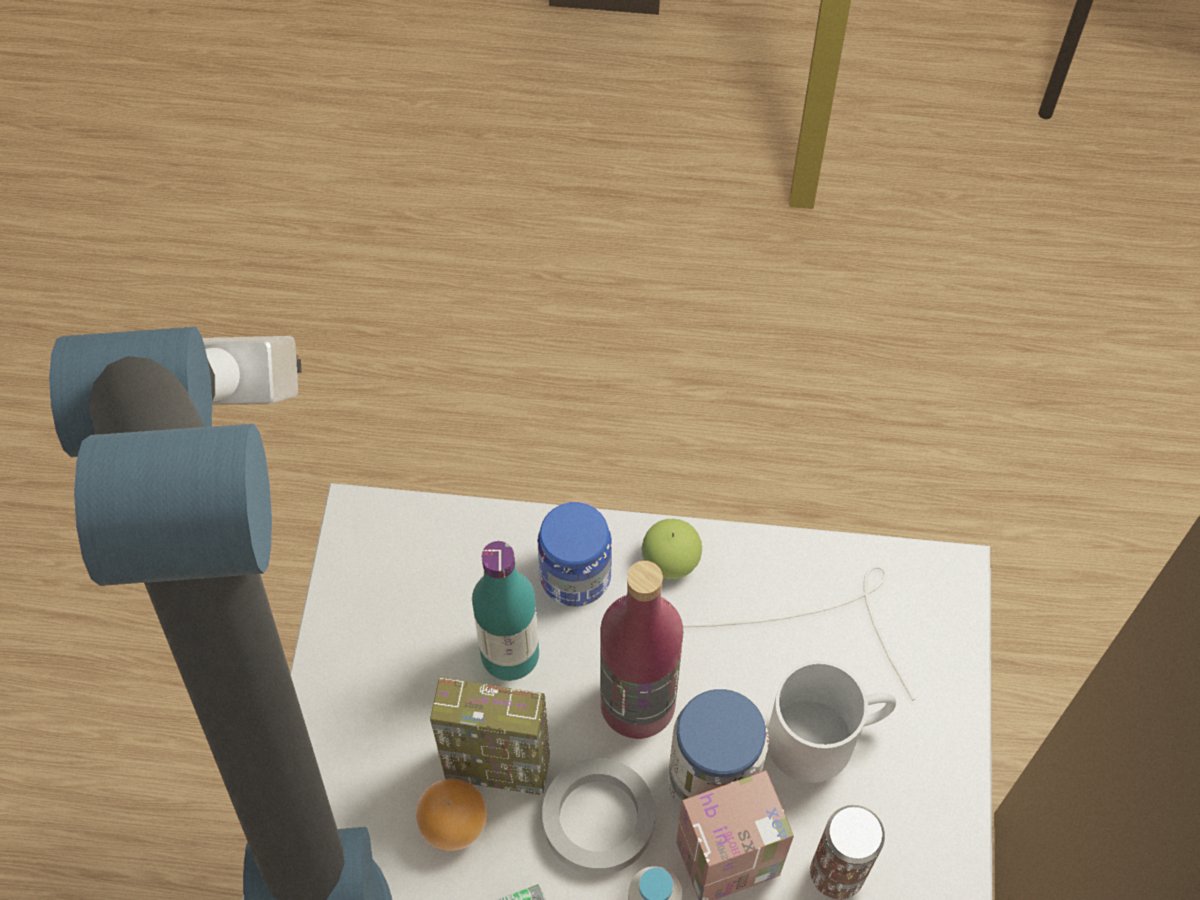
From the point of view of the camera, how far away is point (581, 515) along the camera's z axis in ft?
5.48

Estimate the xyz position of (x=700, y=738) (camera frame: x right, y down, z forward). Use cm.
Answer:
(9.1, 26.0, 151.5)

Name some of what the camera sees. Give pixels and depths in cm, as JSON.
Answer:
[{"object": "box", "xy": [491, 735], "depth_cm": 150.5}]

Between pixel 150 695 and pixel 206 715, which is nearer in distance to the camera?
pixel 206 715

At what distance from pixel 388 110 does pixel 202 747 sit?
1.30 meters

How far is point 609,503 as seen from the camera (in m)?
2.82

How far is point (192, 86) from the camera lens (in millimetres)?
3267

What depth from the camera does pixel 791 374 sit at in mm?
2947

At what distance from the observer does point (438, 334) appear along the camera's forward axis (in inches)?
117.65

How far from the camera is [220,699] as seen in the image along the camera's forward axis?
3.837 ft

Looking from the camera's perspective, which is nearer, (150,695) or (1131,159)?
(150,695)

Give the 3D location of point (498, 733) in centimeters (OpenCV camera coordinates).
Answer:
(-9.1, 25.3, 149.8)

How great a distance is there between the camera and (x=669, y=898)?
150.4cm

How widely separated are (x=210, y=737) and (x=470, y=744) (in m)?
0.36

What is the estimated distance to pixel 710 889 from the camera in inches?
60.78

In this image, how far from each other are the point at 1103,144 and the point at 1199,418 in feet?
1.99

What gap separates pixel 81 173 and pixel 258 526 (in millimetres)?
2324
